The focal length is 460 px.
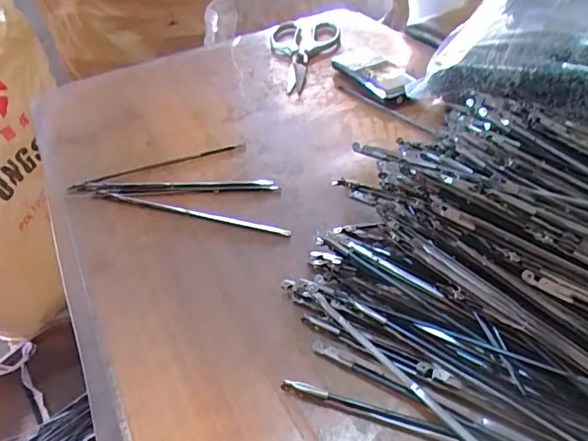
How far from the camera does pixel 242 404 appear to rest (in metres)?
0.268

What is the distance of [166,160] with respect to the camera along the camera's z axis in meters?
0.449

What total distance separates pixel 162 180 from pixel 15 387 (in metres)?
0.763

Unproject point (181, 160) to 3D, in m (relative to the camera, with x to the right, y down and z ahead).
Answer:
(-0.109, -0.058, 0.447)

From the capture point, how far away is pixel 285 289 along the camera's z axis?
316mm

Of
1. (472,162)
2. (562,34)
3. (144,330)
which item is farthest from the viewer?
(562,34)

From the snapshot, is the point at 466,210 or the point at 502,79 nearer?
the point at 466,210

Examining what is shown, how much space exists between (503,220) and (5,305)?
37.05 inches

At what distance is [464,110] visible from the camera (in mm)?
407

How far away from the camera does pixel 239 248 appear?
0.359 m

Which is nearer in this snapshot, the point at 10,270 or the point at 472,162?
the point at 472,162

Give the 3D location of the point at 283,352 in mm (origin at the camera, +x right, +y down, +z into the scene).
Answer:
(-6, 82, 289)

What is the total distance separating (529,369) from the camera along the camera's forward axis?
242 mm

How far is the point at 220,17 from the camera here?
3.149 ft

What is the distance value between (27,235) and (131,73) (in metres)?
0.430

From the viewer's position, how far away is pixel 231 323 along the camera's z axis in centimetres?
30.8

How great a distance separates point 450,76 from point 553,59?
0.304 ft

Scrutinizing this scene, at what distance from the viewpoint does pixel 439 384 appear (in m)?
0.254

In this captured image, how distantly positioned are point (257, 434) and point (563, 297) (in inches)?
7.22

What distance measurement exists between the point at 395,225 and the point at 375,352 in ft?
0.261

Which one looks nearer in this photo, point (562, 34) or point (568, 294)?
point (568, 294)

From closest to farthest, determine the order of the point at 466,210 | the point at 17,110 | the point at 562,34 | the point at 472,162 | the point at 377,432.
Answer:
the point at 377,432 < the point at 466,210 < the point at 472,162 < the point at 562,34 < the point at 17,110

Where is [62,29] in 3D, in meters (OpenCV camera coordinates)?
(-0.507, -0.418, 1.010)
